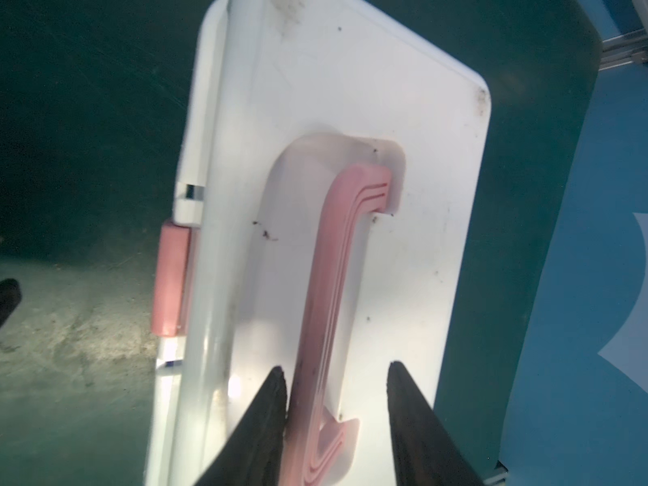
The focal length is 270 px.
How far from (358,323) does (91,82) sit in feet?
0.671

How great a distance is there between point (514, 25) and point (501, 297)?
1.142 ft

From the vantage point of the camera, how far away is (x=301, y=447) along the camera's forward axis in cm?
9.2

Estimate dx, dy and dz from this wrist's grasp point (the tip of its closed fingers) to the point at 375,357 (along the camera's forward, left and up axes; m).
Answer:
(0.045, -0.025, -0.008)

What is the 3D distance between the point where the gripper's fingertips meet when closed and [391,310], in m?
0.047

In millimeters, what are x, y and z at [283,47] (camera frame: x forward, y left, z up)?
(90, 14, 62)

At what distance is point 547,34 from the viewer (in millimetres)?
357

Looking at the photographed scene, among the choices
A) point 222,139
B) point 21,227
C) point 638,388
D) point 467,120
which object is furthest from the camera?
point 638,388

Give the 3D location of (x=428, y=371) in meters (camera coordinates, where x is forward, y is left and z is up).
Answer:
(0.168, -0.064, -0.074)

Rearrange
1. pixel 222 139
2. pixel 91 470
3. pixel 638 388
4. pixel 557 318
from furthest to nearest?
pixel 557 318, pixel 638 388, pixel 91 470, pixel 222 139

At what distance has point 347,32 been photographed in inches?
3.82

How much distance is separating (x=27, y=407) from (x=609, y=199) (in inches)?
27.53

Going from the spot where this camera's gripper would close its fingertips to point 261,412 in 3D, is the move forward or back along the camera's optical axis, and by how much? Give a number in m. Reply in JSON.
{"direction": "back", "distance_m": 0.023}

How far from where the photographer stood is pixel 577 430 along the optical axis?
42.2 cm

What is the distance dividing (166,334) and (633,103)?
668 mm

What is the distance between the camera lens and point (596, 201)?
0.427 meters

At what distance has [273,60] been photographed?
0.089 metres

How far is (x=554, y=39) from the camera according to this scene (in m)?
0.366

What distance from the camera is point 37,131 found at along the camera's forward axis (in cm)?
15.8

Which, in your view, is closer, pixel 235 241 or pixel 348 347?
pixel 235 241

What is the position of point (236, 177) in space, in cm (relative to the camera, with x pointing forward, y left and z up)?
(8.7, 2.8, 2.0)

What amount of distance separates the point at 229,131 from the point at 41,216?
162 millimetres

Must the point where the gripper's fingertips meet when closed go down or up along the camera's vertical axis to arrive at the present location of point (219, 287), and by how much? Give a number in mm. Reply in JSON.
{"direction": "up", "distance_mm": 32}

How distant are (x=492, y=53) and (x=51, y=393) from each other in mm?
505

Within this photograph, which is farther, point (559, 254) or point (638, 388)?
point (559, 254)

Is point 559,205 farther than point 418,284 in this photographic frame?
Yes

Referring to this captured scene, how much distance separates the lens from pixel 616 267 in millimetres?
403
